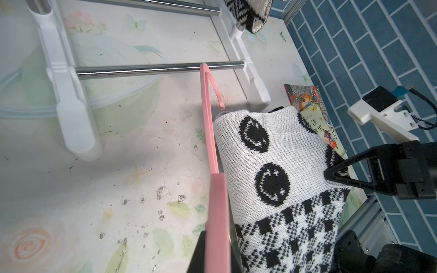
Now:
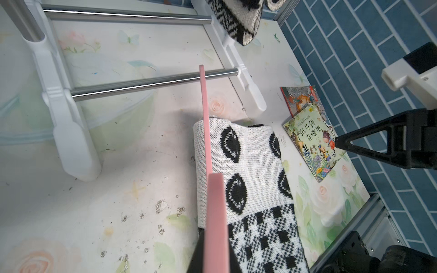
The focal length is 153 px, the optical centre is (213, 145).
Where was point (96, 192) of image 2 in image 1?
[97, 173]
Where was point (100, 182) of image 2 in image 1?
[101, 163]
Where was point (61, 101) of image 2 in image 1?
[66, 77]
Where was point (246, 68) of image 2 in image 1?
[252, 62]
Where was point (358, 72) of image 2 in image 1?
[361, 74]
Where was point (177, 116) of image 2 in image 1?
[182, 104]
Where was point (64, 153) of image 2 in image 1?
[67, 129]
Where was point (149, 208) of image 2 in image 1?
[150, 194]
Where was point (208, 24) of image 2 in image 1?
[215, 15]
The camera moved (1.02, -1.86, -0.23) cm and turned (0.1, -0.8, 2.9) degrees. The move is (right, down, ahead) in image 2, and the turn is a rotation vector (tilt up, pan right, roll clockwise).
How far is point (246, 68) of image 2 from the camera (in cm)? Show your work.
In image 1: (252, 62)
Lens distortion: small, but non-square pixels can throw off triangulation
Estimated depth ≈ 38.5 cm
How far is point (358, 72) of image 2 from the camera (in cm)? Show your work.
In image 1: (361, 74)
Lens distortion: small, but non-square pixels can throw off triangulation
Estimated depth ≈ 49.7 cm
